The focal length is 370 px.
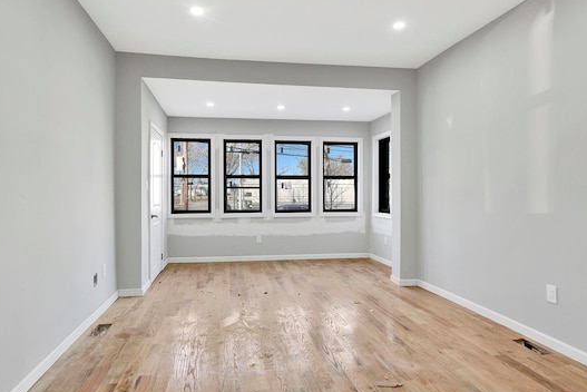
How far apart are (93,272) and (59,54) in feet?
6.02

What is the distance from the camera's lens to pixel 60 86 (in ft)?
8.57

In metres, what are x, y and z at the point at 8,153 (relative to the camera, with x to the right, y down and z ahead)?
(-1.54, -0.23, 1.95)

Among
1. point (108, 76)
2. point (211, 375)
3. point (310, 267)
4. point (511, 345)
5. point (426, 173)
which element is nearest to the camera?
point (211, 375)

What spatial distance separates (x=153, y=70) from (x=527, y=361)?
14.1ft

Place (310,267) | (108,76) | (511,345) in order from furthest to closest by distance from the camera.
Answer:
(310,267)
(108,76)
(511,345)

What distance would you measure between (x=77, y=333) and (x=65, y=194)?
1.12 metres

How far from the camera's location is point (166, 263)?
585 centimetres

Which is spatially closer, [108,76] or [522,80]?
[522,80]

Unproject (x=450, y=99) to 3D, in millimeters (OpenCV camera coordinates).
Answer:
(1679, -1034, 3971)

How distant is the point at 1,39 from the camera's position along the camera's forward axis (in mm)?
1900

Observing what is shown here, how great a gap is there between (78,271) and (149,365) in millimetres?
1053

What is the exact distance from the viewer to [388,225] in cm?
597

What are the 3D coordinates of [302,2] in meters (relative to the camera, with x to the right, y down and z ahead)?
(0.07, -1.56, 2.96)

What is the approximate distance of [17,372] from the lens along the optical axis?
204 cm

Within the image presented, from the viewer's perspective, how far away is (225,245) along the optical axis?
616 cm

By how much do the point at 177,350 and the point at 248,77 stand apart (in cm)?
295

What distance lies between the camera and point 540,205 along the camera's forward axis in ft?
9.39

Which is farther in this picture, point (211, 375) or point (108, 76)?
point (108, 76)

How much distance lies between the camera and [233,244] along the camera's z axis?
619 cm

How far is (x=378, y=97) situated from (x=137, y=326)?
3.86m

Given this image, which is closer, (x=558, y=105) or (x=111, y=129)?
(x=558, y=105)

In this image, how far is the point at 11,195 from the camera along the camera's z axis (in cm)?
198
